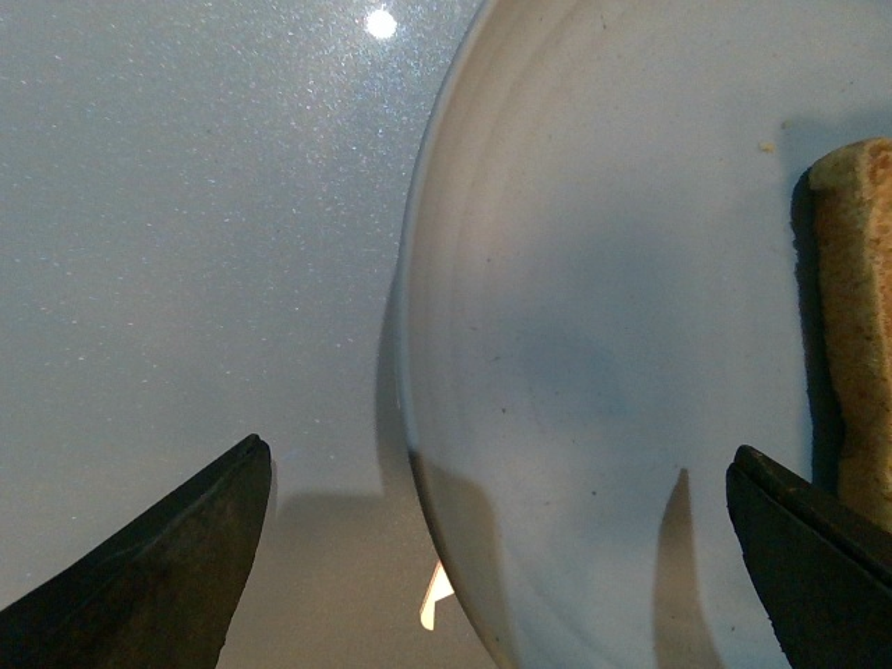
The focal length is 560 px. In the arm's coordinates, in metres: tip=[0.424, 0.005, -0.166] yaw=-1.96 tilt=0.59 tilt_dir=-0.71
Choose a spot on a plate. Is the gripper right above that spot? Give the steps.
Plate: pixel (602, 331)
Where the gripper would land: (486, 454)
Offset right in the image: about 0.026 m
Offset up in the image: about 0.025 m
Image right, in the arm's axes = (cos(yaw), sin(yaw)) = (cos(-1.96), sin(-1.96)) = (-0.379, -0.925)
Image up, in the arm's axes = (-sin(yaw), cos(yaw)) = (0.925, -0.379)
Move = offset right * image right + offset up * image up = 0.026 * (-0.379, -0.925) + 0.025 * (0.925, -0.379) = (0.013, -0.034) m
Target = tip + move = (0.424, 0.005) + (0.013, -0.034) = (0.437, -0.029) m
Distance to move = sqrt(0.013^2 + (-0.034)^2) = 0.036 m
Lined up (within 0.02 m)? 0.036 >= 0.02, so no
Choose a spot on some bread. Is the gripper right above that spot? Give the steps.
Bread: pixel (850, 181)
Where the gripper would land: (486, 454)
Offset right in the image: about 0.068 m
Offset up in the image: about 0.054 m
Image right, in the arm's axes = (cos(yaw), sin(yaw)) = (cos(-1.96), sin(-1.96)) = (-0.379, -0.925)
Image up, in the arm's axes = (-sin(yaw), cos(yaw)) = (0.925, -0.379)
Move = offset right * image right + offset up * image up = 0.068 * (-0.379, -0.925) + 0.054 * (0.925, -0.379) = (0.024, -0.083) m
Target = tip + move = (0.424, 0.005) + (0.024, -0.083) = (0.448, -0.078) m
Distance to move = sqrt(0.024^2 + (-0.083)^2) = 0.086 m
Lined up (within 0.02 m)? 0.086 >= 0.02, so no
